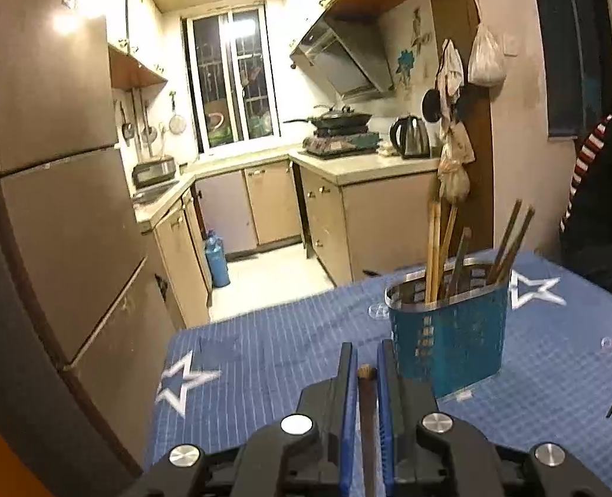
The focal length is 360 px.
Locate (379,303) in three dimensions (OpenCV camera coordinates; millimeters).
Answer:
(130, 98, 626)

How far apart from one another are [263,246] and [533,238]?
215.4 centimetres

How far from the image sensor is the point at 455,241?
5.311 ft

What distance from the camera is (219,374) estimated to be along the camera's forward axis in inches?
20.64

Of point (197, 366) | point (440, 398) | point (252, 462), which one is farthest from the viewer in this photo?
point (197, 366)

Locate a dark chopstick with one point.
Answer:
(369, 456)

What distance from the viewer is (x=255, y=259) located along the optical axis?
9.942 ft

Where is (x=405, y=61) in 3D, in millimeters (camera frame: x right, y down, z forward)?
(507, -1040, 1747)

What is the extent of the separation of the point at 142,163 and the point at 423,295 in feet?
9.292

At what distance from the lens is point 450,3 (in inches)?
45.85

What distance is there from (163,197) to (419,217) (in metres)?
1.365

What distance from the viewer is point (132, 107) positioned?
2761 millimetres

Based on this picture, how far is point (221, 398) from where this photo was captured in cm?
47.0

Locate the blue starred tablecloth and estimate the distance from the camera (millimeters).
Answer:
(572,397), 317 millimeters

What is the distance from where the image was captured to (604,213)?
2.955 feet

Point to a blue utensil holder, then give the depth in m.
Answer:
[448, 344], 0.358 m

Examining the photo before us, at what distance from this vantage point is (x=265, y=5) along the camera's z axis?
111.37 inches

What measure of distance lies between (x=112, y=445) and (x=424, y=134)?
5.621 feet

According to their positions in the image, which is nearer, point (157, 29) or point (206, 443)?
point (206, 443)

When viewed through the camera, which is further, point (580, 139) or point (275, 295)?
point (275, 295)
